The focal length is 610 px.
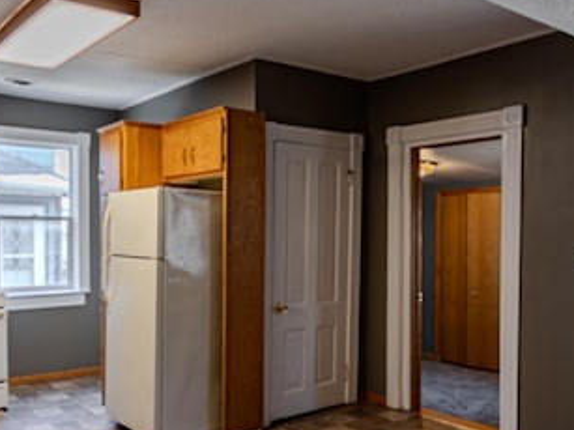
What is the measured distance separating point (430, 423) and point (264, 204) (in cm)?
197

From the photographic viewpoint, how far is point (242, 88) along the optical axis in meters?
4.42

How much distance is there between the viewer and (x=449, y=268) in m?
6.80

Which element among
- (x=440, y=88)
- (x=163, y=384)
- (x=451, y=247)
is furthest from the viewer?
(x=451, y=247)

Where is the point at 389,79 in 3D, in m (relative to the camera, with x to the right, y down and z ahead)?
(0.78, -1.03, 4.83)

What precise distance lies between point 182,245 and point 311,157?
1.26 m

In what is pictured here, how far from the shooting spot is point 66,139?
18.6 ft

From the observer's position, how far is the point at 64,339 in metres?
5.57

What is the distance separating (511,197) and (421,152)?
3.80 ft

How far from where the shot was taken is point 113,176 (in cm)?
463

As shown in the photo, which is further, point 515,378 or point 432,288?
point 432,288

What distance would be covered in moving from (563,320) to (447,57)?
1.90 meters

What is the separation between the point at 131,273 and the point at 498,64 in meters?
2.76

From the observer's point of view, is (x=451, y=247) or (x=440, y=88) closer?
(x=440, y=88)

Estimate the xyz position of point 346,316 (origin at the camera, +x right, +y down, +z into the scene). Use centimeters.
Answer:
(46, 80, 477)

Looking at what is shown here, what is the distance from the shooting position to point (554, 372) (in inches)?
148

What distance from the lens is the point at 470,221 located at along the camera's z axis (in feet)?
21.8

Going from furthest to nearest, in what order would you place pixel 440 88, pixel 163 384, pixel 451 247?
1. pixel 451 247
2. pixel 440 88
3. pixel 163 384

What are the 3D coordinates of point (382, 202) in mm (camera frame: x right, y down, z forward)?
(729, -85, 4814)

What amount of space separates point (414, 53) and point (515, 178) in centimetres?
107

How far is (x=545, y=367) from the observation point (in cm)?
381

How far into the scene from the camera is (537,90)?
394 cm

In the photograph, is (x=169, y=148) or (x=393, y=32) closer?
(x=393, y=32)
